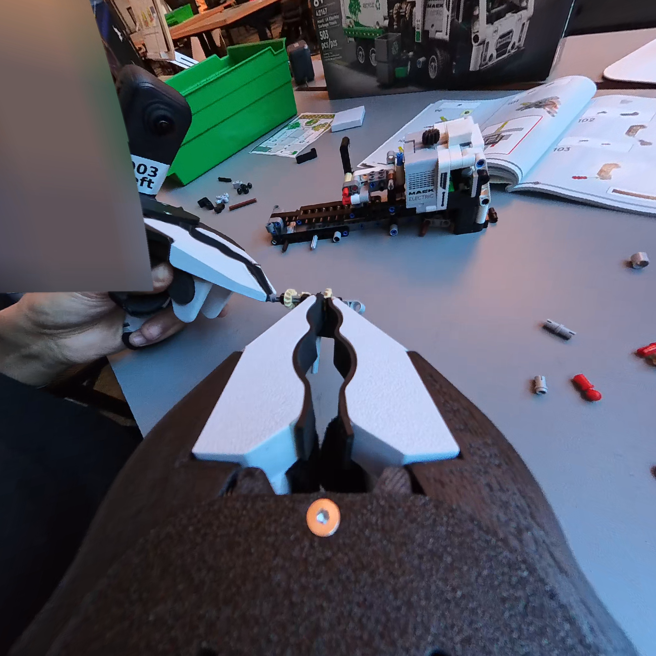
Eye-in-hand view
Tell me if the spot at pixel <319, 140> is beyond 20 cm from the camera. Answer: yes
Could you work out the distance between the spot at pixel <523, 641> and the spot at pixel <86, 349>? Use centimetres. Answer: 29.0 cm
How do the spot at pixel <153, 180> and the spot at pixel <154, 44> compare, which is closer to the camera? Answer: the spot at pixel <153, 180>
